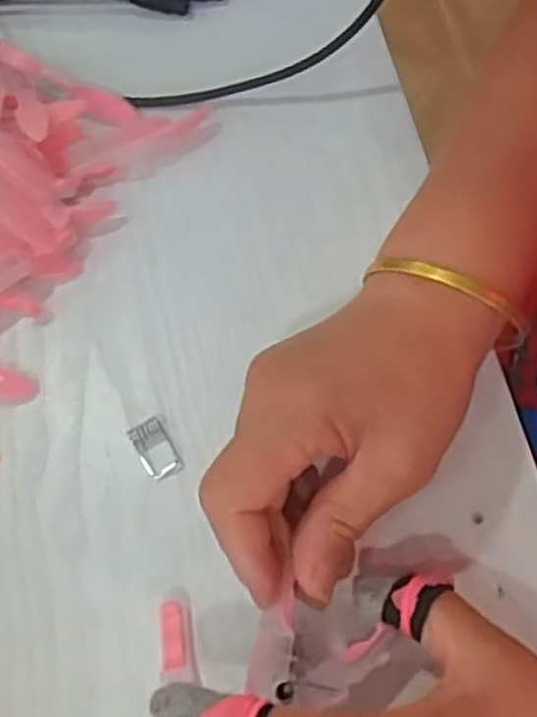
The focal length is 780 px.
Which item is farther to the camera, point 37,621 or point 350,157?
point 350,157

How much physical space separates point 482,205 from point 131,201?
17.4cm

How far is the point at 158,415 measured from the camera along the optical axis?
13.05 inches

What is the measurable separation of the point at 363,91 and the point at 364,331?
18.0cm

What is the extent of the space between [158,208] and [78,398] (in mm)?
103

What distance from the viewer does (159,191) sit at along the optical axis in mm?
380

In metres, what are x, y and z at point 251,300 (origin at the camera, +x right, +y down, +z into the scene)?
(-0.008, -0.027, 0.353)

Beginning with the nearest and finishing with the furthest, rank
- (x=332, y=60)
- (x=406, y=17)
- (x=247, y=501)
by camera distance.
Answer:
(x=247, y=501)
(x=332, y=60)
(x=406, y=17)

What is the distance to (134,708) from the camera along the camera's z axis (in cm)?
28.9

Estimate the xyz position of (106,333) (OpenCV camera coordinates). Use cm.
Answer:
(-7.2, -1.2, 34.6)

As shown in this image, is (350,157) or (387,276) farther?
(350,157)

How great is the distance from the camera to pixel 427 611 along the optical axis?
260 millimetres

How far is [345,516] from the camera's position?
0.265 meters

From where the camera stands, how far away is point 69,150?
379 millimetres

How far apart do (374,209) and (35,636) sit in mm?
232

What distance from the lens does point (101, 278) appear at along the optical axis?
361mm

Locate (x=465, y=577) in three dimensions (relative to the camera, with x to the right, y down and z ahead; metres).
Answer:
(0.074, 0.081, 0.297)

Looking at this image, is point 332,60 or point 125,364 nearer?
point 125,364

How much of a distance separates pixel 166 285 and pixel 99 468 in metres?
0.087

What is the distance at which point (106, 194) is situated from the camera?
383mm

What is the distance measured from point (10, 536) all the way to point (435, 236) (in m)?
0.202

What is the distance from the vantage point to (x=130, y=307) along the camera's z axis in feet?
1.152

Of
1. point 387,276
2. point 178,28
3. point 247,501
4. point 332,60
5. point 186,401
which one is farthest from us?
point 178,28
